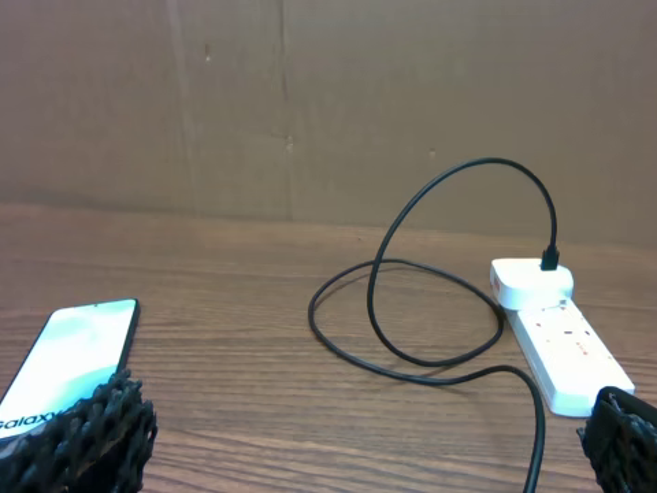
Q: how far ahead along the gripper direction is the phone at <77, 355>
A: 21.6 cm.
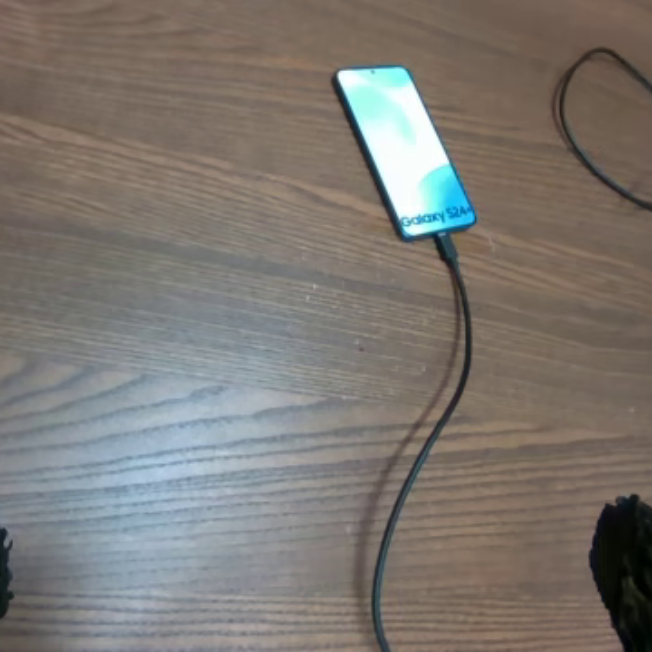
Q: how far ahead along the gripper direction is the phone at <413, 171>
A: 40.9 cm.
